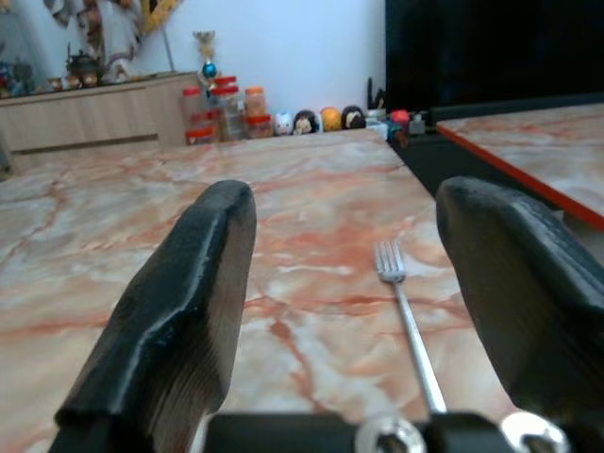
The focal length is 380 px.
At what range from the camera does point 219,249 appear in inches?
2.57

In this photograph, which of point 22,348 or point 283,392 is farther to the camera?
point 22,348

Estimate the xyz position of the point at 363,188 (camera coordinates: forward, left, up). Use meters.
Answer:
(0.581, -0.094, 0.053)

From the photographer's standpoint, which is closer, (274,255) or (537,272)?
(537,272)

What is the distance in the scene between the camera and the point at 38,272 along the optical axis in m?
0.435

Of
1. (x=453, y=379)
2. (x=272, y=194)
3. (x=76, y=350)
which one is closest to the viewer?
(x=453, y=379)

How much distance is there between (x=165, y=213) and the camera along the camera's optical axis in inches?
22.21

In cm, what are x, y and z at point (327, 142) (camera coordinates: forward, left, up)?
(88.9, -6.1, 18.7)

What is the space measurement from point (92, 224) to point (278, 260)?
0.328m

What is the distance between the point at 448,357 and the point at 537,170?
0.440m

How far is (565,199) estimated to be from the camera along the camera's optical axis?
477 millimetres

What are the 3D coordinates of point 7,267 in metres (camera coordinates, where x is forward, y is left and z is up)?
(0.457, 0.354, -0.053)

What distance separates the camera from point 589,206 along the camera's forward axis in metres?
0.440

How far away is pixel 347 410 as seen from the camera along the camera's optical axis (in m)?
0.226

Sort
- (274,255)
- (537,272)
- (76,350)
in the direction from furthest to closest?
(274,255), (76,350), (537,272)

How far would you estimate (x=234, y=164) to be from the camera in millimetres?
794

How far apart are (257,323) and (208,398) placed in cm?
24.9

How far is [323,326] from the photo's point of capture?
29.7cm

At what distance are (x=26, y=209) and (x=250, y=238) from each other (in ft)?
2.413

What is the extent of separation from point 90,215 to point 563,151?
787mm

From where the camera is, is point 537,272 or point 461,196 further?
point 461,196

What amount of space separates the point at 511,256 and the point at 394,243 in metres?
0.342

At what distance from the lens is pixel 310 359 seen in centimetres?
26.8
